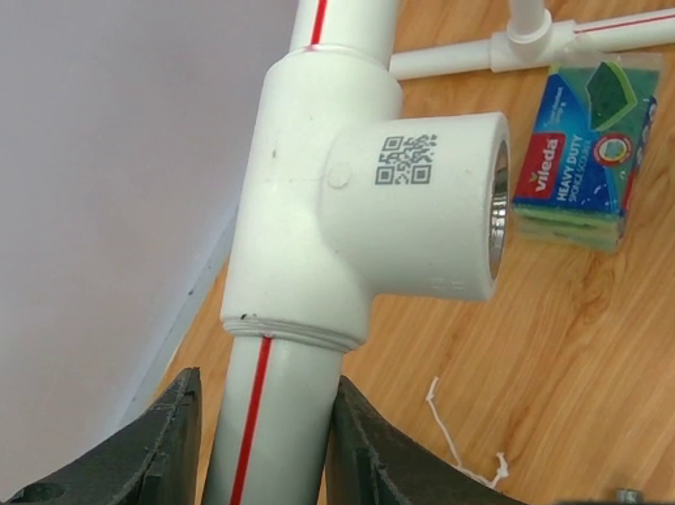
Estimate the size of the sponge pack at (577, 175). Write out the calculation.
Physical size ≈ 13.8 cm
Edge pixels: (561, 241), (609, 55)
Size in pixels = √((609 − 561)² + (241 − 55)²) = 192 px
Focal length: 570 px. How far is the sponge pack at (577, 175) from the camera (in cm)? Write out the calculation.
Distance from the camera = focal length × physical size ÷ size in pixels = 570 × 13.8 ÷ 192 = 41.0 cm
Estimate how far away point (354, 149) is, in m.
0.11
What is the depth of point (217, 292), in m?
0.62
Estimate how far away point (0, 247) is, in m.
0.46
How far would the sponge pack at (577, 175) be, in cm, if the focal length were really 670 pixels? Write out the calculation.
Distance from the camera = focal length × physical size ÷ size in pixels = 670 × 13.8 ÷ 192 = 48.2 cm
